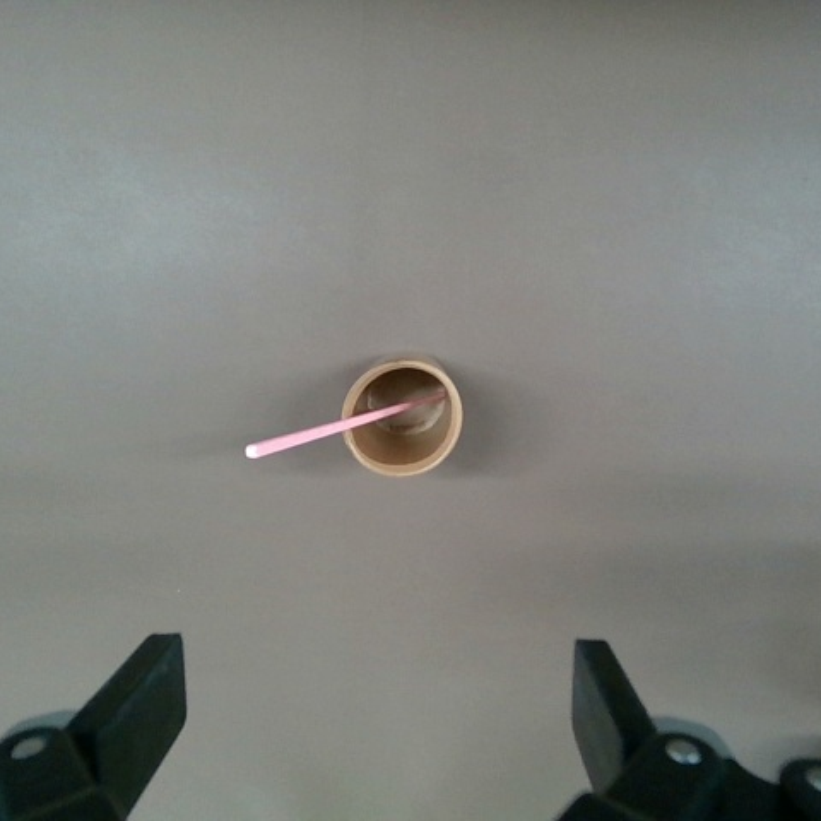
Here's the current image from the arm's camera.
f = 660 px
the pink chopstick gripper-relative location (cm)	7.2 to the left; 1.6 up; 22.5 forward
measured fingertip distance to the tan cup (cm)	37.9
